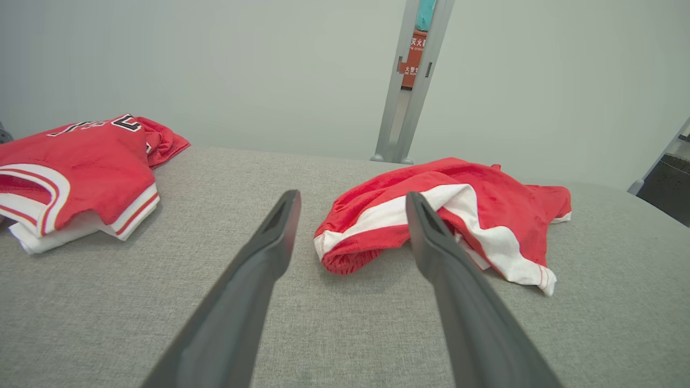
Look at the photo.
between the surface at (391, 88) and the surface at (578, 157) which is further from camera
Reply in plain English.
The surface at (578, 157) is farther.

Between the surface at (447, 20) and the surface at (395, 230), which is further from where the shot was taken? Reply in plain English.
The more distant is the surface at (447, 20).

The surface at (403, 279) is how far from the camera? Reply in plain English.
Roughly 234 millimeters.

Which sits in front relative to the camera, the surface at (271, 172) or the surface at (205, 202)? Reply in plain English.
The surface at (205, 202) is closer.

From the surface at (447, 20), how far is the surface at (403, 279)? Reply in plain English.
Just about 595 millimeters.

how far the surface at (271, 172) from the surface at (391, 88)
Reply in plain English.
432 millimeters or so.

